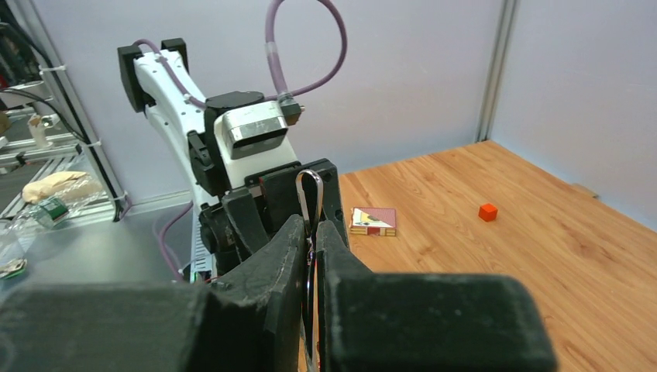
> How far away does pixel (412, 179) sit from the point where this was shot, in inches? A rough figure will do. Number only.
32
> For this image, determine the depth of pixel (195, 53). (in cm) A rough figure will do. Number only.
69
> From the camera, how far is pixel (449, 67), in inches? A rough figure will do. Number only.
35
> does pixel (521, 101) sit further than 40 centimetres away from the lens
Yes
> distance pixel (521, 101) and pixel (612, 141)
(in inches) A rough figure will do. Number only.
10
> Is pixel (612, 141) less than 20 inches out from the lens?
No
